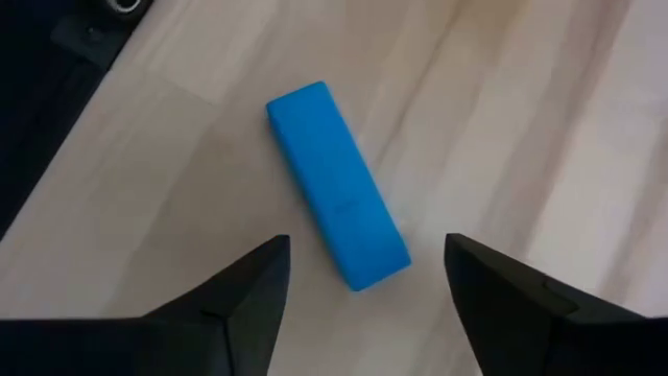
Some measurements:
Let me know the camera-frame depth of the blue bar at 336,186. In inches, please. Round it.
About 5 in.
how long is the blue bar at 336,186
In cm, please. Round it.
About 7 cm.
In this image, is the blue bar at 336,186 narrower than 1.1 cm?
No.
